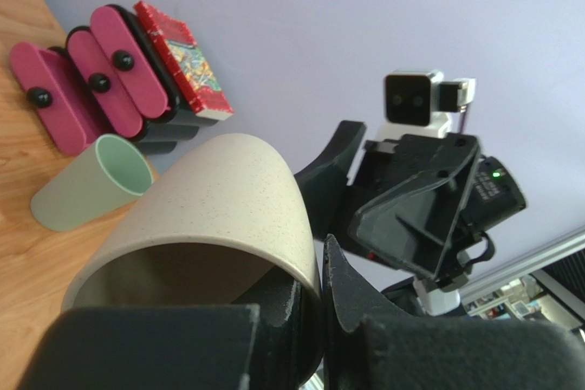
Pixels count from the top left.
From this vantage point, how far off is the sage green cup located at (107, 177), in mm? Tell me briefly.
The estimated depth of the sage green cup located at (107, 177) from the camera is 402mm.
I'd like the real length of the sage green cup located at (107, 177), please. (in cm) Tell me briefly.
A ruler laid along the sage green cup located at (107, 177) would read about 14.6cm.
